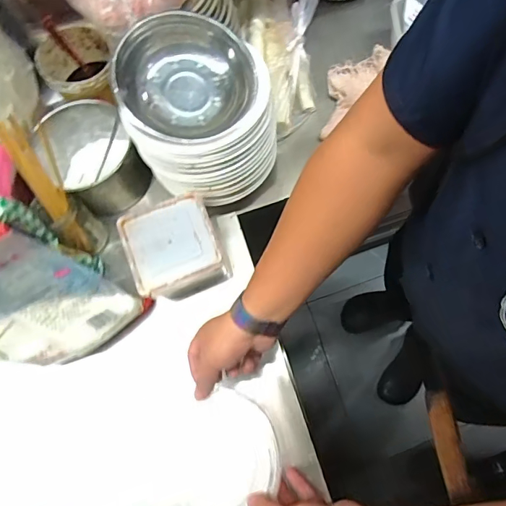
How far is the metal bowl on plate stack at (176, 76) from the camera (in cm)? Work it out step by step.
Endpoints: (112, 77), (255, 77)
Physical size ≈ 19.5 cm
Size in the image = 255 - 112 = 143 px
Focal length ≈ 430 px
Distance from the camera = focal length * physical size / size in the image = 430 * 19.5 / 143 = 58.6 cm
